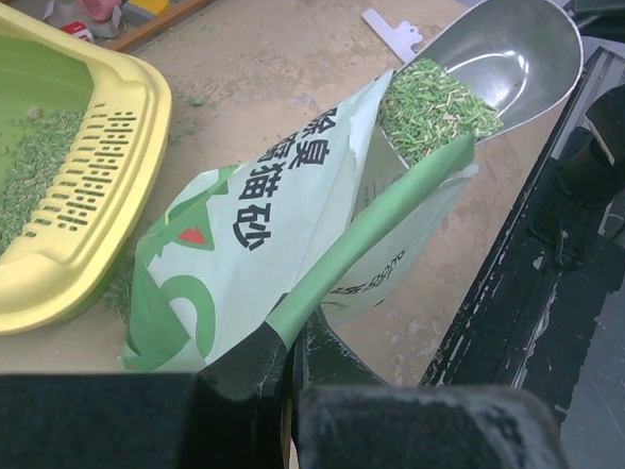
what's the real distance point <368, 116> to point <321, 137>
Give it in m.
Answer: 0.039
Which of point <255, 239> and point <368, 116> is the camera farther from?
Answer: point <255, 239>
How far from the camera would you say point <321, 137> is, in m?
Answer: 0.236
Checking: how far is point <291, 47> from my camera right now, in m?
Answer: 0.561
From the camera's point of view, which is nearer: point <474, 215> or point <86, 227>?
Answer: point <86, 227>
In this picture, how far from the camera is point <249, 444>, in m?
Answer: 0.051
